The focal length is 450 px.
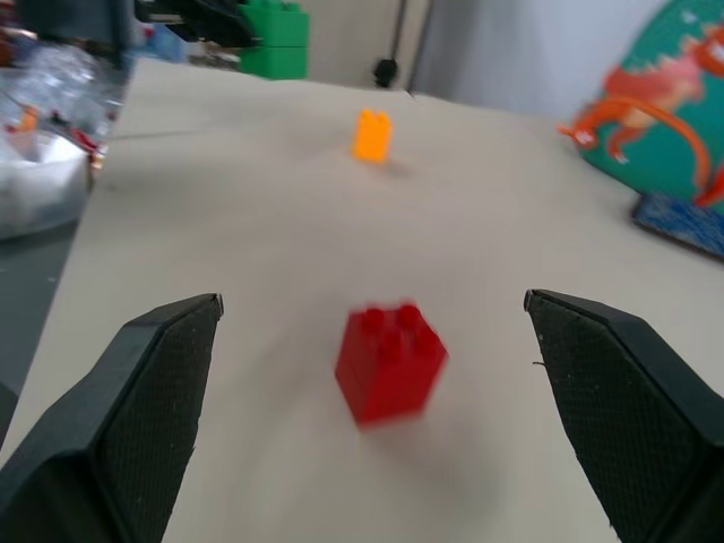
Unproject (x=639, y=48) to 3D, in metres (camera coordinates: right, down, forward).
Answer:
(0.374, -0.293, 0.587)

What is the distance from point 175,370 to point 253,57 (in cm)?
32.2

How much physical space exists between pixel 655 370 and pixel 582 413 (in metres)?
0.019

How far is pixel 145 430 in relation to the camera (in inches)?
2.55

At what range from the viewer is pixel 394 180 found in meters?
0.412

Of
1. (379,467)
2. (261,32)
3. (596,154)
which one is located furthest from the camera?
(596,154)

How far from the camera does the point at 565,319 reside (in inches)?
3.44

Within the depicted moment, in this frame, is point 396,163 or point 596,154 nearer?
point 396,163

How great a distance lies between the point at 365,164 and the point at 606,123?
36.0cm

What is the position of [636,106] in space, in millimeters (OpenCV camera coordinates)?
(348, -202, 554)

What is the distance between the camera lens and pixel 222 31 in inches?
12.46

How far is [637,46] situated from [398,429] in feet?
2.129

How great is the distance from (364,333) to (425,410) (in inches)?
1.89

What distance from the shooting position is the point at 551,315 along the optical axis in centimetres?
9.3

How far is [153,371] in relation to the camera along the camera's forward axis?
0.068 m

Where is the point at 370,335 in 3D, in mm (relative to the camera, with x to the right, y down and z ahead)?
(5, 27, 179)

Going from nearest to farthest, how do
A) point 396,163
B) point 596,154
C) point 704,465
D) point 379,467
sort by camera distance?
1. point 704,465
2. point 379,467
3. point 396,163
4. point 596,154

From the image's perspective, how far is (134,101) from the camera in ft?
1.477

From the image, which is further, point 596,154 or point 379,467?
point 596,154

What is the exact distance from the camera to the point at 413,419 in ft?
0.627

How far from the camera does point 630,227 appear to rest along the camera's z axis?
437 millimetres

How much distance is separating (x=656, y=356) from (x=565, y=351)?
0.020m

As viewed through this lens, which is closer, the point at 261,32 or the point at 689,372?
the point at 689,372
